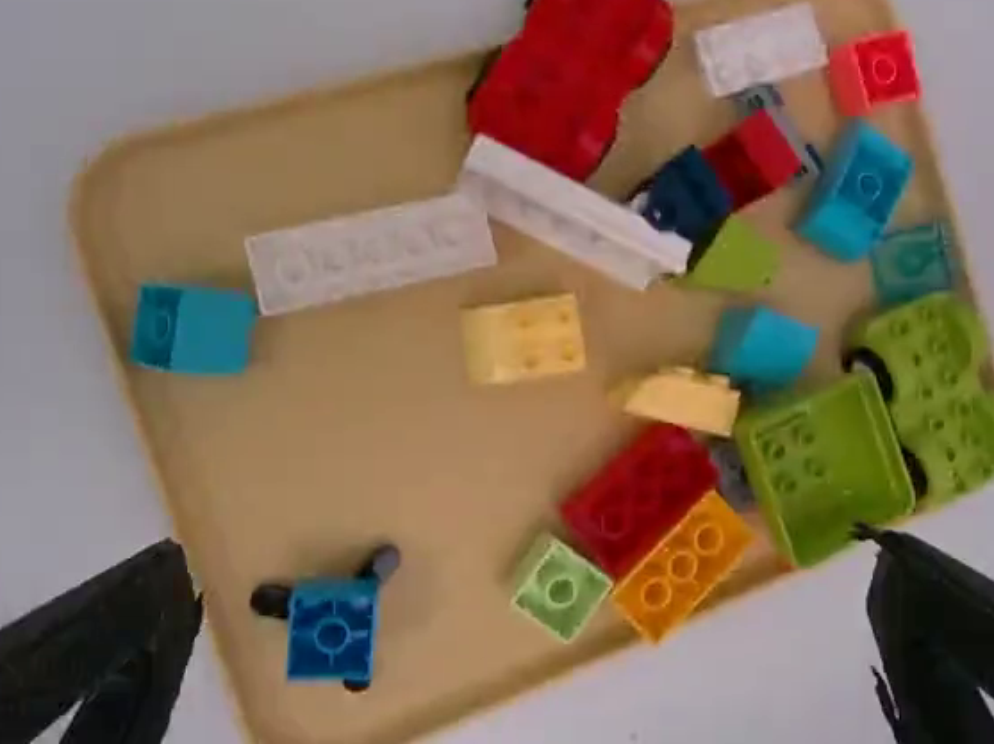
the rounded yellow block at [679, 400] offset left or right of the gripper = right: 2.4 inches
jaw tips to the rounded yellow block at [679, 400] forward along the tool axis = 6.8 inches
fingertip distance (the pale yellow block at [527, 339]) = 7.6 inches
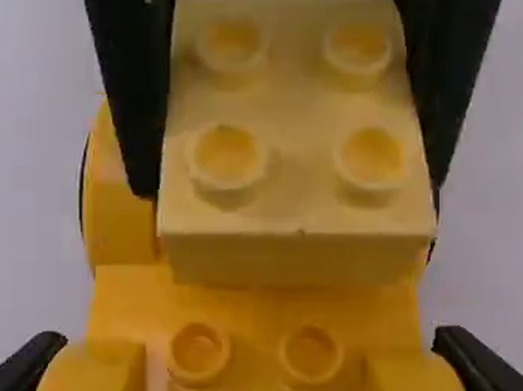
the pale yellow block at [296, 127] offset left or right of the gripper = right: 0.2 inches
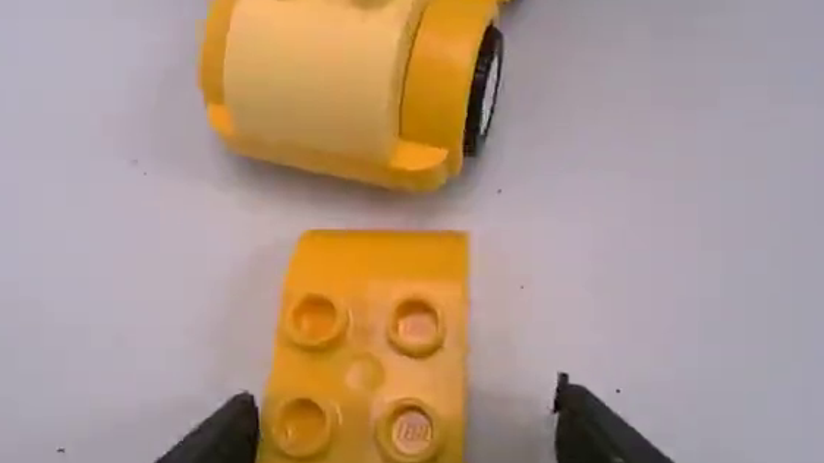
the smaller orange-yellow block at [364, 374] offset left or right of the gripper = left: 0.3 inches
